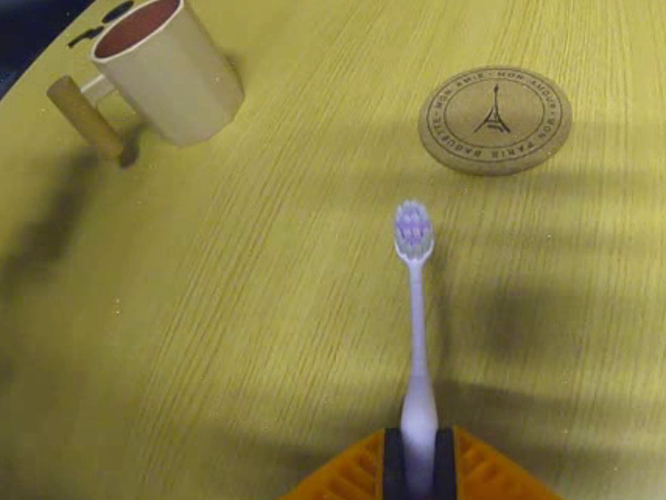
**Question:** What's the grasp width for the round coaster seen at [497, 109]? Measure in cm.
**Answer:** about 8.5 centimeters

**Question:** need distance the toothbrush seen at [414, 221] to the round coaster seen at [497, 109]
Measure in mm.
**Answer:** about 128 millimeters

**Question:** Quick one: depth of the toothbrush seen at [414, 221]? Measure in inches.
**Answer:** about 7.3 inches

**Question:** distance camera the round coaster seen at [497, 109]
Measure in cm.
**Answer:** about 27.6 centimeters

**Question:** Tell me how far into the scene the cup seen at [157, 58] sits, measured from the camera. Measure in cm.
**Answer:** about 26.1 centimeters

